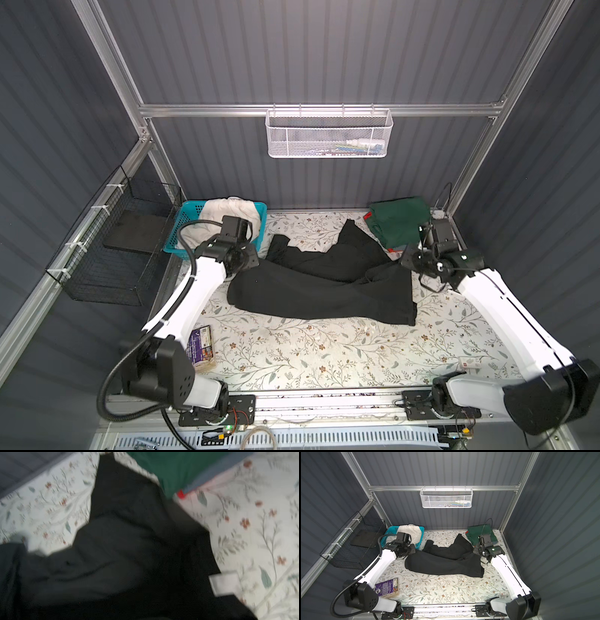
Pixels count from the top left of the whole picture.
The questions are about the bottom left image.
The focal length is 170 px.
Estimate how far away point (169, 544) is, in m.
0.325
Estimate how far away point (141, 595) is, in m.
0.329
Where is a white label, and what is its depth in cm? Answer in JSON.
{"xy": [224, 584], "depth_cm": 29.0}
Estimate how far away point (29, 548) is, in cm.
42.8
